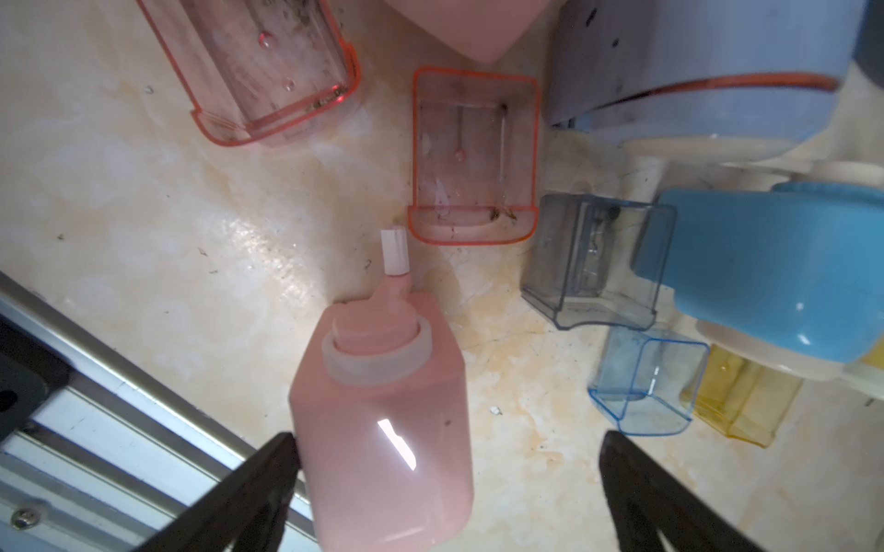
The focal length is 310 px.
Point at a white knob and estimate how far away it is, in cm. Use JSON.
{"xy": [394, 236], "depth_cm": 14.0}
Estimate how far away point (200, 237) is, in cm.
13.7
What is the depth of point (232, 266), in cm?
14.3
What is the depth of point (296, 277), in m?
0.150
